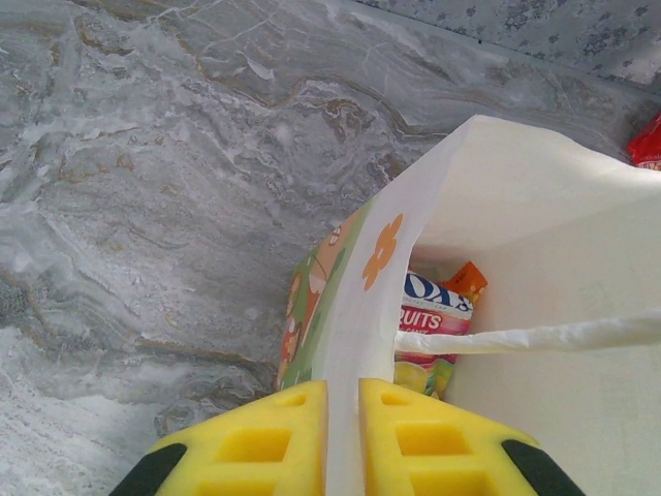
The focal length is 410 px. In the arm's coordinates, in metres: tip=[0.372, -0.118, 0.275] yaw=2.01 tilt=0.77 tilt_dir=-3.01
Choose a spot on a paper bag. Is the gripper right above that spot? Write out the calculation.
Paper bag: at (556, 221)
Going straight down, the gripper lands at: (252, 374)
Gap right in the image ~ 0.148 m
Gap up in the image ~ 0.086 m
Image right, in the arm's axes = (cos(yaw), sin(yaw)) = (cos(2.01), sin(2.01)) = (-0.425, 0.905)
Image up, in the arm's axes = (-sin(yaw), cos(yaw)) = (-0.905, -0.425)
Move = gap right * image right + gap up * image up = 0.148 * (-0.425, 0.905) + 0.086 * (-0.905, -0.425) = (-0.141, 0.097) m
Target = tip + move = (0.372, -0.118) + (-0.141, 0.097) = (0.231, -0.021) m
Length of the move = sqrt((-0.141)**2 + 0.097**2) = 0.171 m
Lined up (within 0.02 m)? 0.171 >= 0.02, so no
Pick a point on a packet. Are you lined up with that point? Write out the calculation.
Packet: at (435, 309)
Going straight down, the gripper lands at: (252, 374)
Gap right in the image ~ 0.113 m
Gap up in the image ~ 0.045 m
Image right, in the arm's axes = (cos(yaw), sin(yaw)) = (cos(2.01), sin(2.01)) = (-0.425, 0.905)
Image up, in the arm's axes = (-sin(yaw), cos(yaw)) = (-0.905, -0.425)
Move = gap right * image right + gap up * image up = 0.113 * (-0.425, 0.905) + 0.045 * (-0.905, -0.425) = (-0.089, 0.083) m
Target = tip + move = (0.372, -0.118) + (-0.089, 0.083) = (0.283, -0.035) m
Length of the move = sqrt((-0.089)**2 + 0.083**2) = 0.122 m
Lined up (within 0.02 m)? 0.122 >= 0.02, so no
